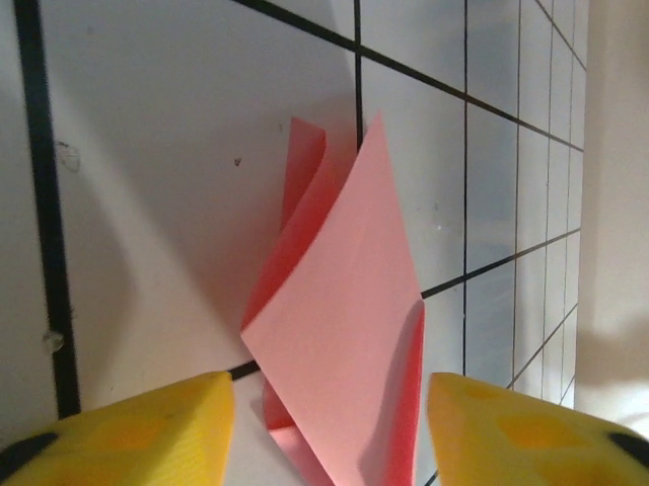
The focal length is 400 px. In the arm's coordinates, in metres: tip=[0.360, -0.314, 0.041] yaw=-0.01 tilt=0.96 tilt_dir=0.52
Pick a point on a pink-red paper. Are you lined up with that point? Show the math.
Pink-red paper: at (332, 331)
Going straight down, the gripper lands at: (257, 368)
Error right in the image ≈ 0.025 m
Error up in the image ≈ 0.006 m
Image right, in the arm's axes = (cos(yaw), sin(yaw)) = (cos(-0.01), sin(-0.01)) = (1.000, -0.010)
Image up, in the arm's axes = (-sin(yaw), cos(yaw)) = (0.010, 1.000)
Move = error right · image right + error up · image up = 0.025 · (1.000, -0.010) + 0.006 · (0.010, 1.000) = (0.025, 0.006) m
Goal = tip + move = (0.360, -0.314) + (0.025, 0.006) = (0.385, -0.308) m
Length of the move = √(0.025² + 0.006²) = 0.026 m
Lined up (within 0.02 m)? 0.026 ≥ 0.02, so no
